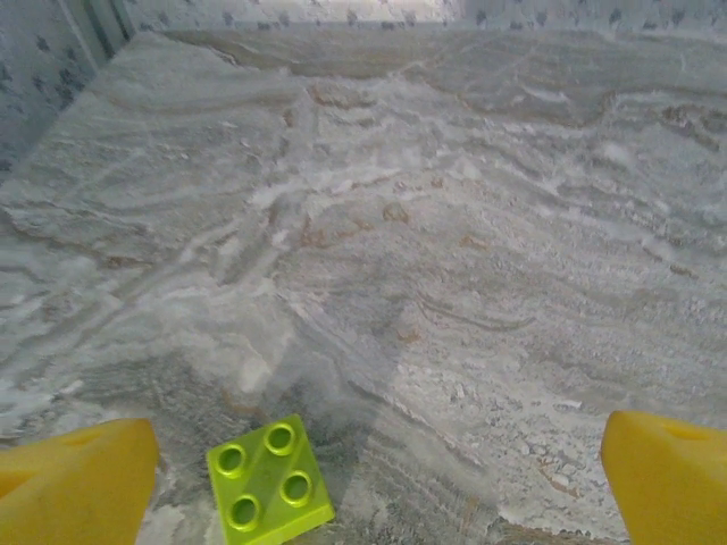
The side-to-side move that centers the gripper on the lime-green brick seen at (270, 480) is 3.2 centimetres to the left.
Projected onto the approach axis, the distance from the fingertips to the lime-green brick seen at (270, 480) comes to 2.7 centimetres.
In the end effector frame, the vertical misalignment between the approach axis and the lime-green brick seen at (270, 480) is 4.6 centimetres down.
